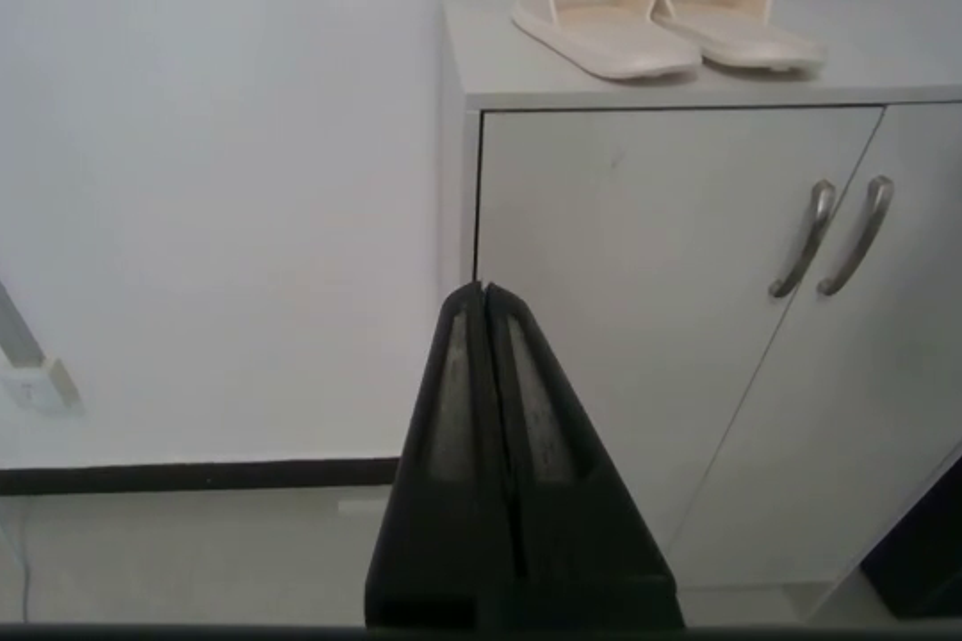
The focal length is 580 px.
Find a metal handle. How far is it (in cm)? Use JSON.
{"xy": [820, 212], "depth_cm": 36.6}
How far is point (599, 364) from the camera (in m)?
0.45
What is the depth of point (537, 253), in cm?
37.9
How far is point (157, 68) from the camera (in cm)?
54.4
